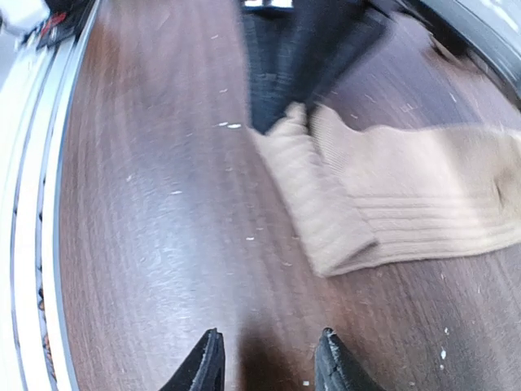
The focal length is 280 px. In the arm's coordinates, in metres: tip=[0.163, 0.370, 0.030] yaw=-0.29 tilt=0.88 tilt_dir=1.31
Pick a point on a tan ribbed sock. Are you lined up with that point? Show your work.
Tan ribbed sock: pixel (435, 191)
Going straight down, the gripper lands at: (271, 338)
Offset right in the image ~ 0.094 m
Offset up in the image ~ 0.067 m
Image right, in the arm's axes = (cos(yaw), sin(yaw)) = (cos(-0.29), sin(-0.29)) = (0.958, -0.286)
Image up, in the arm's axes = (-sin(yaw), cos(yaw)) = (0.286, 0.958)
Move = offset right * image right + offset up * image up = 0.094 * (0.958, -0.286) + 0.067 * (0.286, 0.958) = (0.109, 0.037) m
Target = tip + move = (0.163, 0.370) + (0.109, 0.037) = (0.272, 0.407) m
Length of the move = sqrt(0.109**2 + 0.037**2) = 0.115 m
Lined up (within 0.02 m)? 0.115 >= 0.02, so no
